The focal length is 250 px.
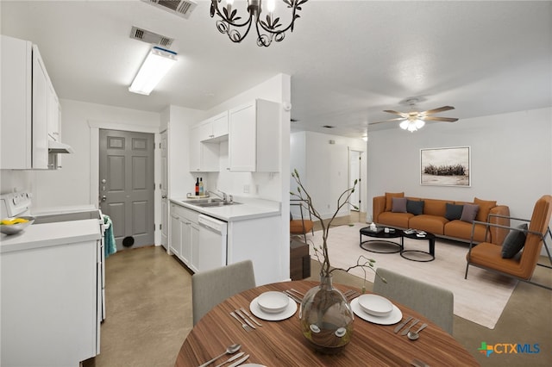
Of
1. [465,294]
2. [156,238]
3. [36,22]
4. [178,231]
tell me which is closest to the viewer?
[36,22]

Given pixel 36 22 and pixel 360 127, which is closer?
pixel 36 22

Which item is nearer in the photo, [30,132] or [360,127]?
[30,132]

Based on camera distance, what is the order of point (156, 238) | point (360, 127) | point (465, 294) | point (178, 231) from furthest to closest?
point (360, 127), point (156, 238), point (178, 231), point (465, 294)

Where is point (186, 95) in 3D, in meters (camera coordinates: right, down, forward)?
(-1.32, -1.30, 3.66)

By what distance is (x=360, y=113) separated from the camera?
4.84 metres

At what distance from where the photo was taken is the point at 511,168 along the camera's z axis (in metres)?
4.62

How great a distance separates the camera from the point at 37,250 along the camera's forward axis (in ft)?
4.94

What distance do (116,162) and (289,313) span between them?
4.37 meters

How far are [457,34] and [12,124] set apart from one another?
10.9ft

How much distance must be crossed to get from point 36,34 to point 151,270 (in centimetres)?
286

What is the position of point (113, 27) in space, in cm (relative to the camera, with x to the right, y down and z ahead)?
(-129, -124, 198)

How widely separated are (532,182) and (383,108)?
2.93 meters

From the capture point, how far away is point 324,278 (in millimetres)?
975

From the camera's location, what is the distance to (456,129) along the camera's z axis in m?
5.30

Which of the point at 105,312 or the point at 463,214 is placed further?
the point at 463,214

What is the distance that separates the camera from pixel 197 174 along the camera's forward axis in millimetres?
4535

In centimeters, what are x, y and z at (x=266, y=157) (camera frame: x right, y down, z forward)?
(-10, -30, 284)

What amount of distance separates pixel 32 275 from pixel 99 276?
39cm

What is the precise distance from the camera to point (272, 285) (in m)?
1.42

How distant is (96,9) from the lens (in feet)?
5.78

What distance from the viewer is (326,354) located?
0.88 meters

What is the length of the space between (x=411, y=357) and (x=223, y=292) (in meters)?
1.00
